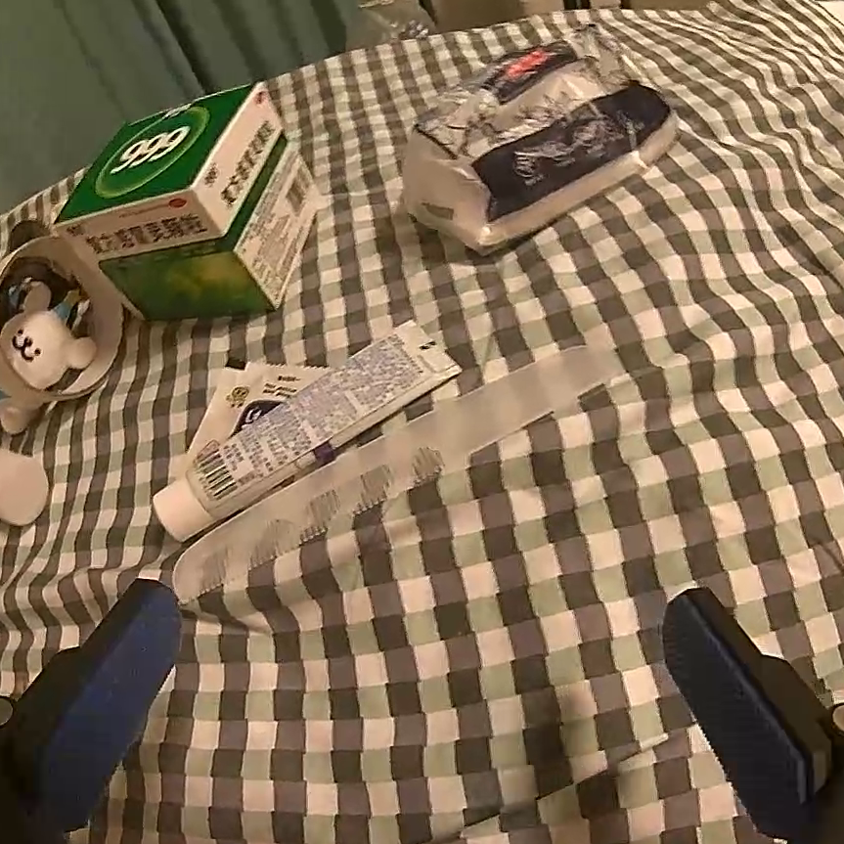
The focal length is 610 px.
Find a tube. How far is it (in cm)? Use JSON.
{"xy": [394, 371], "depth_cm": 20.7}
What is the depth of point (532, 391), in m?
0.189
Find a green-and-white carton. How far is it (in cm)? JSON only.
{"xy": [193, 211], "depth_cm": 20.6}
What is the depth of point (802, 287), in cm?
18.9
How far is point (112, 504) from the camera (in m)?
0.223
